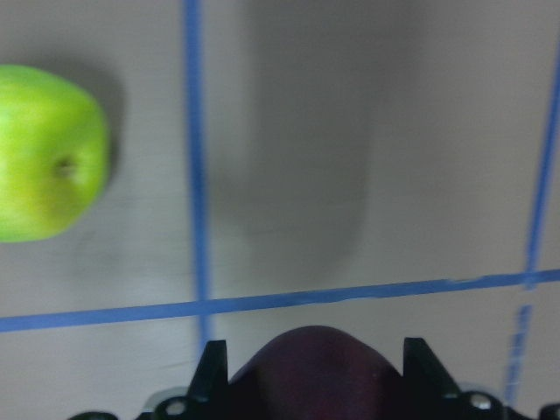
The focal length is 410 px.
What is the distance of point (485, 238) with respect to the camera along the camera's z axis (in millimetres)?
290

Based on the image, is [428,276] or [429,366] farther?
[428,276]

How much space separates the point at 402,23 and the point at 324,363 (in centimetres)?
20.7

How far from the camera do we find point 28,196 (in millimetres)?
176

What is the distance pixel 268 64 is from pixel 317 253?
0.12 metres

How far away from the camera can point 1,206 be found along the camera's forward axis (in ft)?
0.55

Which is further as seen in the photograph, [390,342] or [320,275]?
[390,342]

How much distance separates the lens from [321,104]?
0.826 feet

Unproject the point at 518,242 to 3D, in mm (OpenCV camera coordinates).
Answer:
(172, 23, 295)

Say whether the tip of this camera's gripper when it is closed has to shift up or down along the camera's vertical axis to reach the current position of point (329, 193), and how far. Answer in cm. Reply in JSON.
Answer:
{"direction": "up", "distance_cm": 6.9}

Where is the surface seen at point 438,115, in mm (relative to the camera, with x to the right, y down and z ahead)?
(102, -63, 264)

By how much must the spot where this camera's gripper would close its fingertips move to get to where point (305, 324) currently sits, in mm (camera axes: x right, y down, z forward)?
(4, 22, 126)

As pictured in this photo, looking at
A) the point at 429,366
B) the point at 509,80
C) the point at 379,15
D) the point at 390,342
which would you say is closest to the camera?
the point at 429,366

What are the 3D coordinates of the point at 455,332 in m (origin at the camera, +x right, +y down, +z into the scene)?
(0.131, 0.092, 0.306)

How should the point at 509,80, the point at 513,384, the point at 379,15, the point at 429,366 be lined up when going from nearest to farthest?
the point at 429,366
the point at 379,15
the point at 509,80
the point at 513,384

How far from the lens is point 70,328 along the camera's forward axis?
0.859 feet

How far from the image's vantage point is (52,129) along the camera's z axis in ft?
0.59

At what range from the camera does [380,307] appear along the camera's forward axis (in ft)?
0.96

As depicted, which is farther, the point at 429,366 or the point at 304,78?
the point at 304,78

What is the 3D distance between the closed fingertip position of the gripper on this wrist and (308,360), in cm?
1.7

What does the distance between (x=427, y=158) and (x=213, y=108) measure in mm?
143

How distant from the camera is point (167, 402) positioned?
0.11 metres

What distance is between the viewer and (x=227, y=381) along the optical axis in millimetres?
147

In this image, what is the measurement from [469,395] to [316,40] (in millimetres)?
204

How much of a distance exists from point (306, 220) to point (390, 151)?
7.1 centimetres

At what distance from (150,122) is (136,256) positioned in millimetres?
85

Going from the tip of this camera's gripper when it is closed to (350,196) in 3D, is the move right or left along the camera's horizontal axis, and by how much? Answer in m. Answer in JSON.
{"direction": "right", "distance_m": 0.033}
